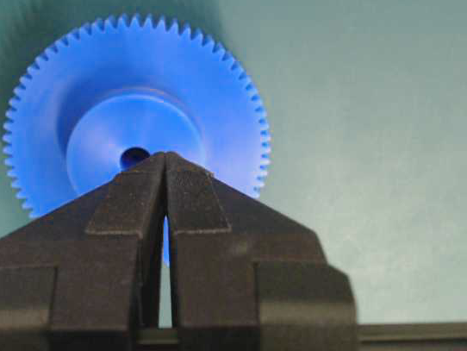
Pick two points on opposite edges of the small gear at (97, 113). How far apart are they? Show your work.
Real size ≈ 9.9 cm
Endpoints: (5, 123), (259, 98)
Size in pixels = √((259 - 5)² + (123 - 98)²) = 255 px
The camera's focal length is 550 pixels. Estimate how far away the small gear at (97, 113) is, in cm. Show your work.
Depth = focal length · real size / size in pixels = 550 · 9.9 / 255 = 21.4 cm
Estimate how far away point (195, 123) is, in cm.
20.7
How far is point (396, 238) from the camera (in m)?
0.248
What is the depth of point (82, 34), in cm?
20.2
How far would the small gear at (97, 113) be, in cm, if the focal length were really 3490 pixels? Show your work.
Depth = focal length · real size / size in pixels = 3490 · 9.9 / 255 = 135.5 cm
